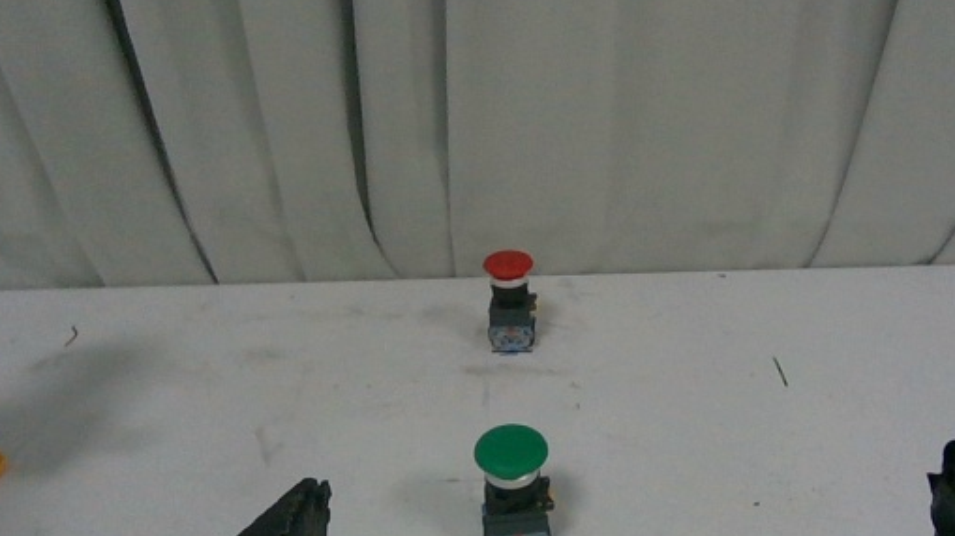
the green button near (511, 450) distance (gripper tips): 0.314 m.
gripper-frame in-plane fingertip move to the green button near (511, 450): 0.026 m to the left and 0.200 m down.
